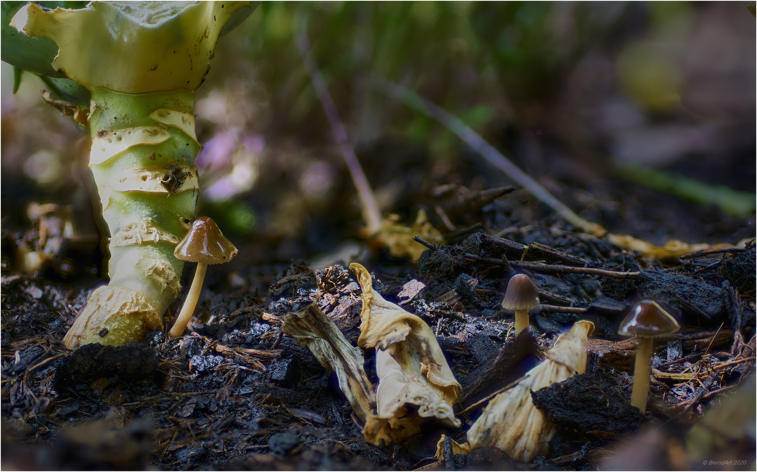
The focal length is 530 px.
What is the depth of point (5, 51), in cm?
18.6
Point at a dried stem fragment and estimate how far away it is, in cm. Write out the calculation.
Pixel: (332, 355)
Edges: (299, 311), (371, 415)
Size in the image = √((371 − 299)² + (415 − 311)²) = 126 px
Physical size ≈ 3.4 cm
Depth = focal length × physical size ÷ size in the image = 530 × 3.4 ÷ 126 = 14.3 cm
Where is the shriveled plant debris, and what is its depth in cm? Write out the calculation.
Pixel: (402, 368)
Edges: (359, 264), (419, 430)
Size in the image = √((419 − 359)² + (430 − 264)²) = 177 px
Physical size ≈ 4.4 cm
Depth = focal length × physical size ÷ size in the image = 530 × 4.4 ÷ 177 = 13.2 cm
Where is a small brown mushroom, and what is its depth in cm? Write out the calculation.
Pixel: (202, 254)
Edges: (178, 336), (213, 221)
Size in the image = √((213 − 178)² + (336 − 221)²) = 120 px
Physical size ≈ 3.9 cm
Depth = focal length × physical size ÷ size in the image = 530 × 3.9 ÷ 120 = 17.2 cm
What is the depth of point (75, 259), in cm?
21.7
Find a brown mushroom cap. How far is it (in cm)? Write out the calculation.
Pixel: (648, 321)
Edges: (621, 322), (677, 320)
Size in the image = √((677 − 621)² + (322 − 320)²) = 56 px
Physical size ≈ 1.3 cm
Depth = focal length × physical size ÷ size in the image = 530 × 1.3 ÷ 56 = 12.3 cm
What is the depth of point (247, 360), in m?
0.152
